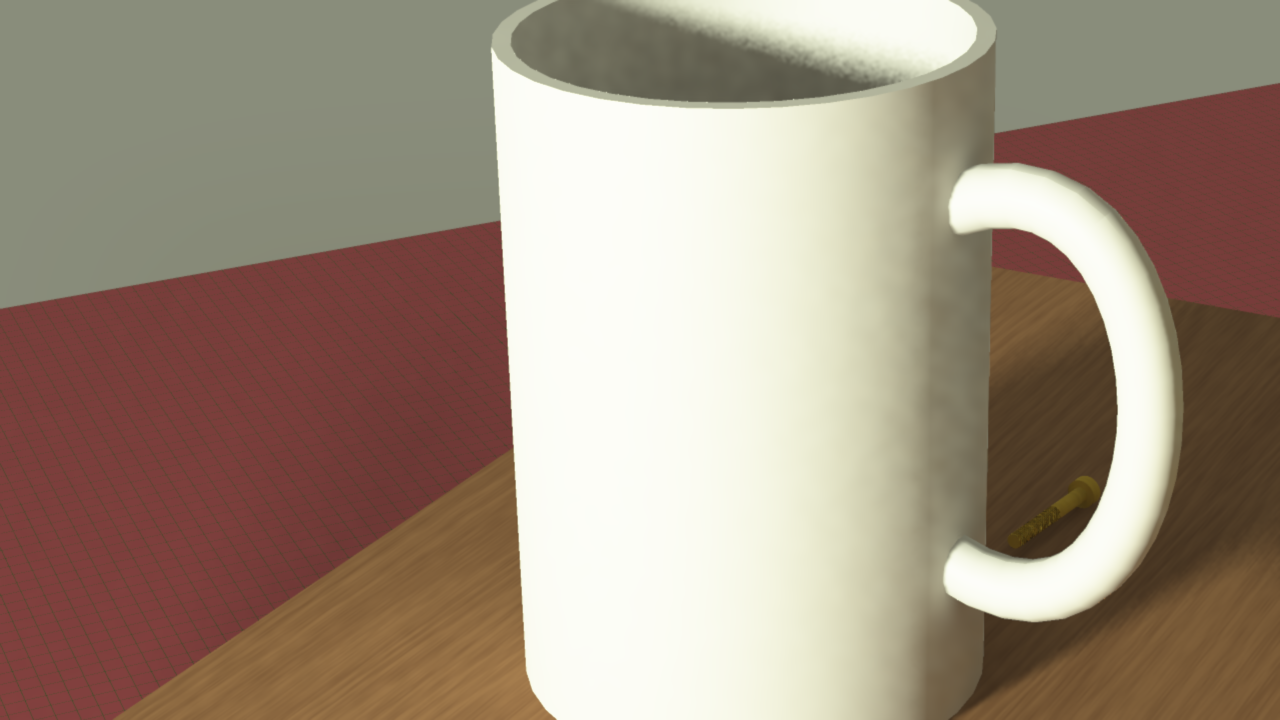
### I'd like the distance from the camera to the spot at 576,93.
Approximately 39.5 cm.

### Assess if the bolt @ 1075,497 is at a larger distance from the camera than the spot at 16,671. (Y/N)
N.

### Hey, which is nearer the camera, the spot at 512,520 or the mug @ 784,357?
The mug @ 784,357.

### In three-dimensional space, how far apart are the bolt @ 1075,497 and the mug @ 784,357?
Approximately 12.6 cm.

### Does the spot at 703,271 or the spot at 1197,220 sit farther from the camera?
The spot at 1197,220.

